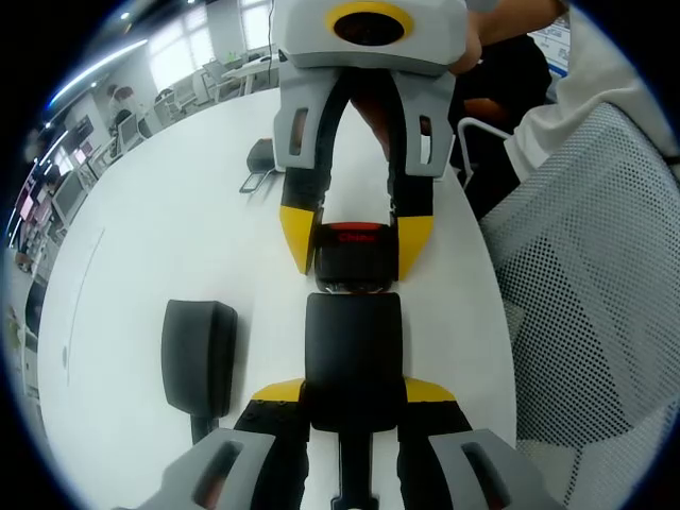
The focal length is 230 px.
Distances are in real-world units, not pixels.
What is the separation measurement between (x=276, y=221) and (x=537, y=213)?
0.221 metres

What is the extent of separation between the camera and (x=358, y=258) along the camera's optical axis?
13.6 centimetres

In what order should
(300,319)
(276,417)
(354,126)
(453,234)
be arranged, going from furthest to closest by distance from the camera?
1. (354,126)
2. (453,234)
3. (300,319)
4. (276,417)

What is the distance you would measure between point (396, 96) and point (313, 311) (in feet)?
0.400

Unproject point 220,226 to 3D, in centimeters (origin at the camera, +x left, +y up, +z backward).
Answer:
(12.3, 4.2, -18.6)

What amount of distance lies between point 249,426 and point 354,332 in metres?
0.064

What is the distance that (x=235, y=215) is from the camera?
0.192m

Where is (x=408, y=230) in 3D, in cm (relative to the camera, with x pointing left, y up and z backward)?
(-3.4, 2.4, -12.7)

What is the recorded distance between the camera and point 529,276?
14.2cm

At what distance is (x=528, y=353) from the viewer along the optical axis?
13.2 centimetres

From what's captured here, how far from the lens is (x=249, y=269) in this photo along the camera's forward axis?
0.164 metres

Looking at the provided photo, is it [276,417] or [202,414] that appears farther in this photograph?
[202,414]

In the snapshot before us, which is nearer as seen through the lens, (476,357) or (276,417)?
(276,417)

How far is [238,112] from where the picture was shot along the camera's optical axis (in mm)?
351

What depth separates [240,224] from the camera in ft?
0.609

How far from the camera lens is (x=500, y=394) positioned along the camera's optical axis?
11.3cm

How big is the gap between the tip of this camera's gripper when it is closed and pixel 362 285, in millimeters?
54

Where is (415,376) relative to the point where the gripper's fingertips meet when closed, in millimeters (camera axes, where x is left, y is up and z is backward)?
(-37, -7, -10)

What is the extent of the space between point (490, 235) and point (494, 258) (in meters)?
0.022

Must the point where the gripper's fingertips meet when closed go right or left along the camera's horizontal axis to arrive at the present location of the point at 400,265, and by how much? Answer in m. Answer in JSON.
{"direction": "right", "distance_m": 0.028}

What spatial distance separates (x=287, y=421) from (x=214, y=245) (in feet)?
0.544

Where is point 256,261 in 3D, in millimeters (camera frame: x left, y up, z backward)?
(73, 7, -167)

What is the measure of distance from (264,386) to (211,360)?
0.037 meters

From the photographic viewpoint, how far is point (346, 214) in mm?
187

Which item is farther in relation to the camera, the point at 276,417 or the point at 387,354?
the point at 387,354

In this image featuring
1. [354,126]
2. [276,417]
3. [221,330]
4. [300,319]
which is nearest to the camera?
[276,417]

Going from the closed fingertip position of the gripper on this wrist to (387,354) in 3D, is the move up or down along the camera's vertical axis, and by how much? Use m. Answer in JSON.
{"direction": "up", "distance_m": 0.020}
